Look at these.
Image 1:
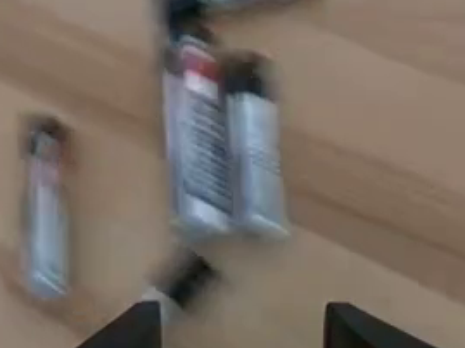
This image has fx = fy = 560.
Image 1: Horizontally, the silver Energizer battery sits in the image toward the left.
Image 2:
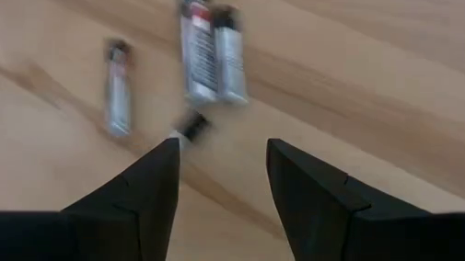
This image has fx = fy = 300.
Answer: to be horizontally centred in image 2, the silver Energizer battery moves right.
